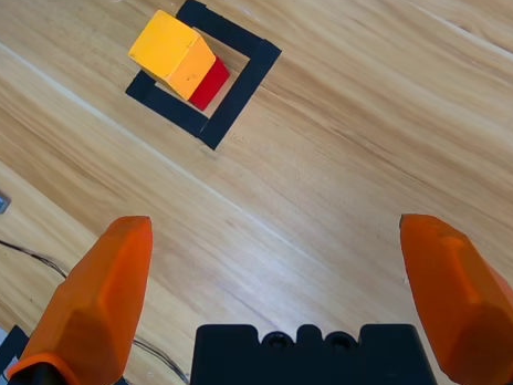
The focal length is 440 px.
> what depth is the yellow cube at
The depth is 29.9 cm.
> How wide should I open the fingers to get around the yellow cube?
Around 5.2 cm across.
